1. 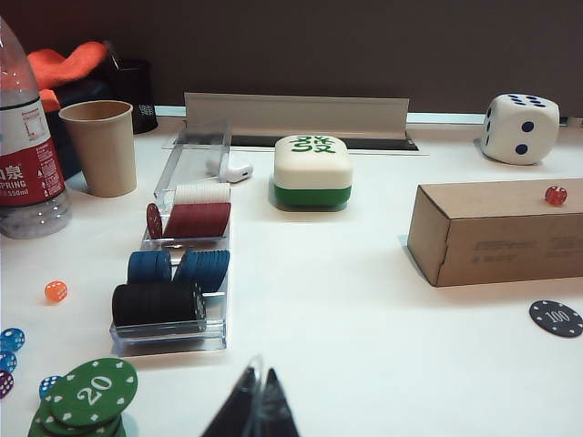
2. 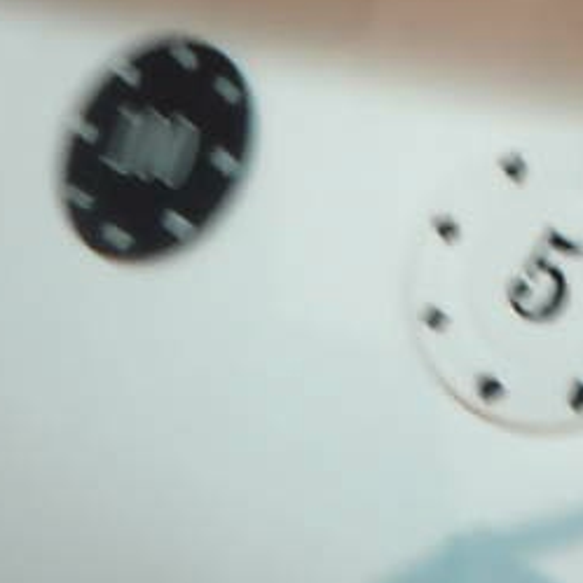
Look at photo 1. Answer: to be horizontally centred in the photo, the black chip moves left.
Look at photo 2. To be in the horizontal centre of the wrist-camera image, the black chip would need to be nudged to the right.
